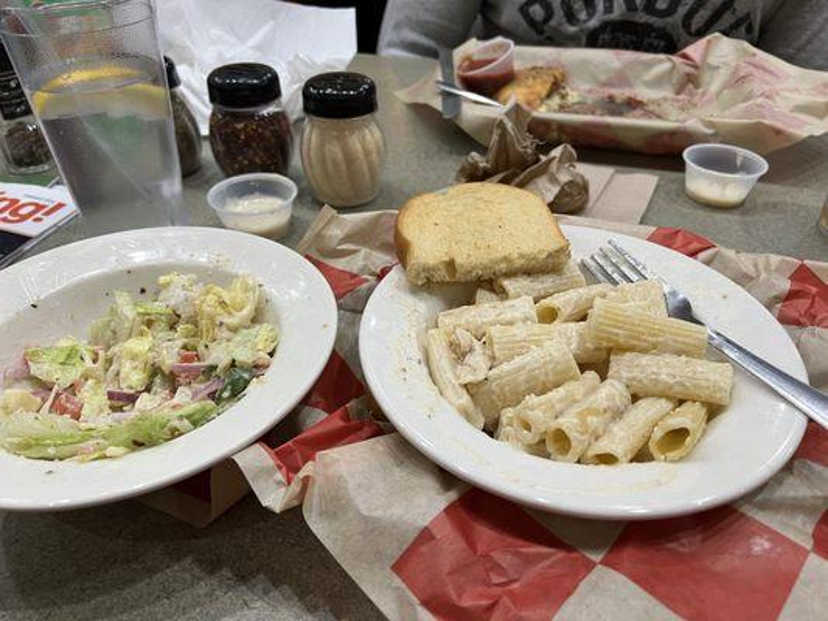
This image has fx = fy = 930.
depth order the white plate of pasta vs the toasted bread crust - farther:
The toasted bread crust
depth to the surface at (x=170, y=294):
58.5 cm
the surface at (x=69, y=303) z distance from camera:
58.6 cm
